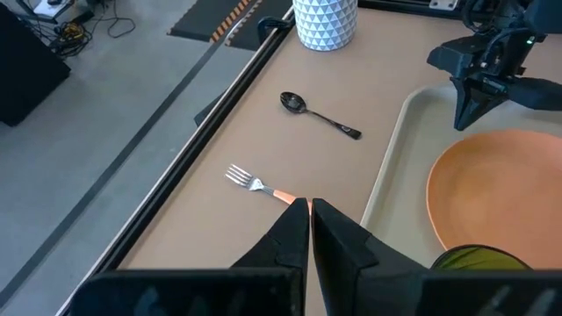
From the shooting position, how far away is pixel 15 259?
5.619 ft

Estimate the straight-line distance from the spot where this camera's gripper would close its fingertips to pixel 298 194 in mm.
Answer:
367

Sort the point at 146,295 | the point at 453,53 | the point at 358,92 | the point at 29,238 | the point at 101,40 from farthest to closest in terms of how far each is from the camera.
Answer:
the point at 101,40 > the point at 29,238 > the point at 358,92 > the point at 453,53 > the point at 146,295

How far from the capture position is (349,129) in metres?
0.52

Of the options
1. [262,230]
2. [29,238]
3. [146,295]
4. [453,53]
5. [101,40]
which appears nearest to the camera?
[146,295]

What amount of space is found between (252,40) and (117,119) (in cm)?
121.8

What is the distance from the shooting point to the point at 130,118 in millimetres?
2137

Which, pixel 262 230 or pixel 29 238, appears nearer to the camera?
pixel 262 230

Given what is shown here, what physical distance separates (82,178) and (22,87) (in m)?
1.13

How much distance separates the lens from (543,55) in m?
0.55

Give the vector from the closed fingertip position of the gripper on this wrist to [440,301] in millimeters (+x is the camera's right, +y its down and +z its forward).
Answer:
(10, -1, -74)

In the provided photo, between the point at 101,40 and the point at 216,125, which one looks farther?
the point at 101,40

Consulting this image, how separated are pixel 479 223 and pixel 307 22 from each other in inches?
19.28

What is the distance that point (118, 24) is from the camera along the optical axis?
2.92m

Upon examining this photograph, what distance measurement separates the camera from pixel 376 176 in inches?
18.48

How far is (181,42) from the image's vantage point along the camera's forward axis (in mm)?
2552

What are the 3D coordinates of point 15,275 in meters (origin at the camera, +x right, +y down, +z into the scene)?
(-1.577, 0.667, 1.657)

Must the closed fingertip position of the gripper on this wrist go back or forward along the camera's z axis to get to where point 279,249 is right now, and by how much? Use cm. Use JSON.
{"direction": "back", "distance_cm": 4.4}

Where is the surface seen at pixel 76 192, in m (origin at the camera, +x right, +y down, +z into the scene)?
(-1.375, 0.207, 1.871)

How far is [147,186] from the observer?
179.0 centimetres

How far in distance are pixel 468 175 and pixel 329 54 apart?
38.3 centimetres

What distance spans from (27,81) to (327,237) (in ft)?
10.44

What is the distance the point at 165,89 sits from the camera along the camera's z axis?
7.349 feet

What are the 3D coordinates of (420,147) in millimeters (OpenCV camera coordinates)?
(232, -23, 482)

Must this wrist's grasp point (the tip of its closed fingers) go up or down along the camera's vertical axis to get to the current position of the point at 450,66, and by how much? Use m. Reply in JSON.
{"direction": "up", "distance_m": 0.145}

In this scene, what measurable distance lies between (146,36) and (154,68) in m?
0.54

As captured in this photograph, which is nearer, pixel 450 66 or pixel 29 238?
pixel 450 66
